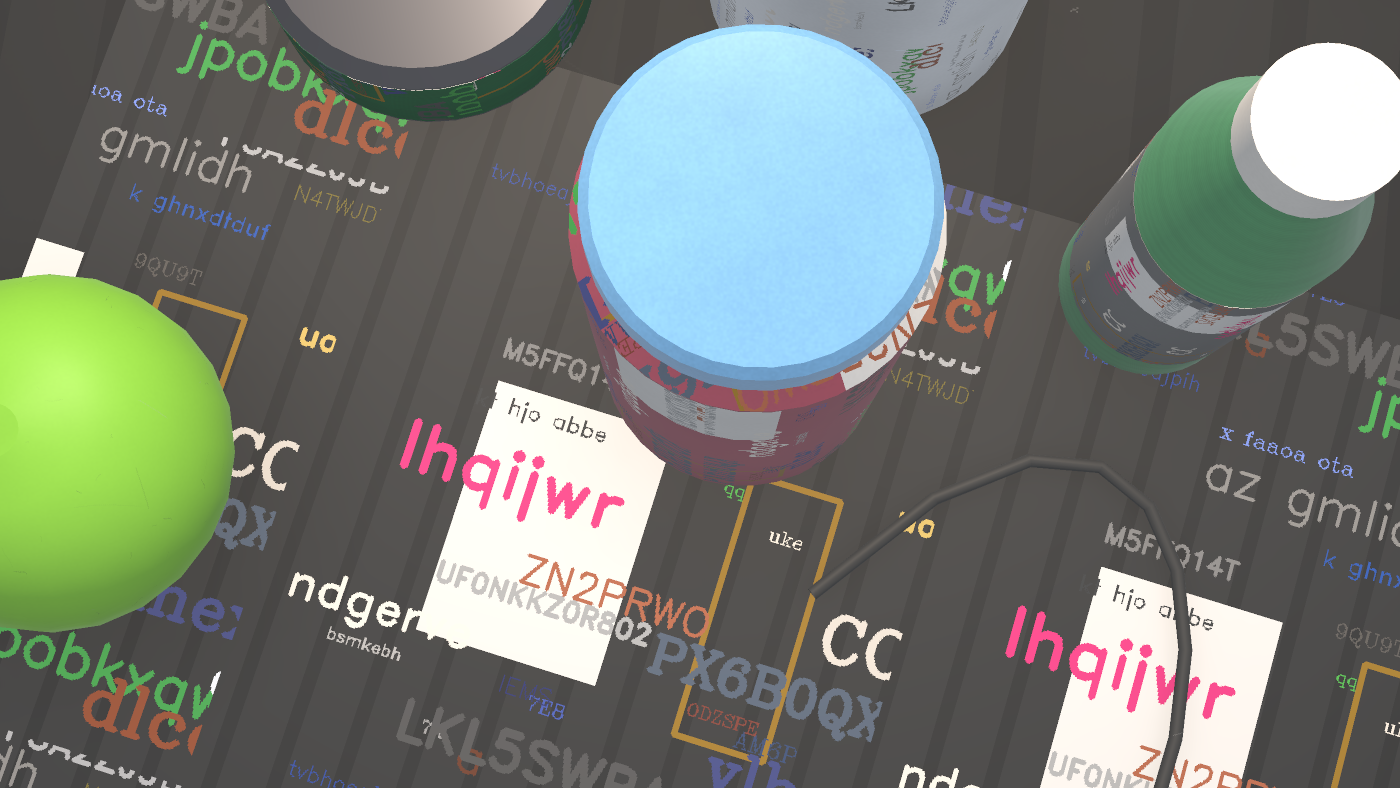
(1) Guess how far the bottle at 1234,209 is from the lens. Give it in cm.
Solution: Approximately 36.5 centimeters.
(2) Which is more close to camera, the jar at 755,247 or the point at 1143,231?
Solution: The jar at 755,247 is closer.
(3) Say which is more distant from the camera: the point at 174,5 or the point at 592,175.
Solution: The point at 174,5 lies farther out.
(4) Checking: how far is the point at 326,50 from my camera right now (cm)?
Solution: The point at 326,50 sits about 45.9 centimeters away.
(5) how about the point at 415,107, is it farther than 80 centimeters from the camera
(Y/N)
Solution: N
